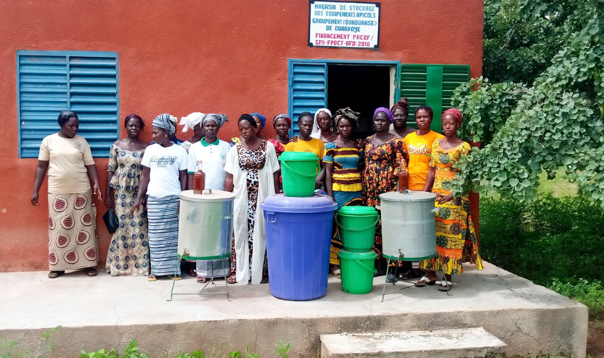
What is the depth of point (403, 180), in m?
4.668
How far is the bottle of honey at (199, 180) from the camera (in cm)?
447.7
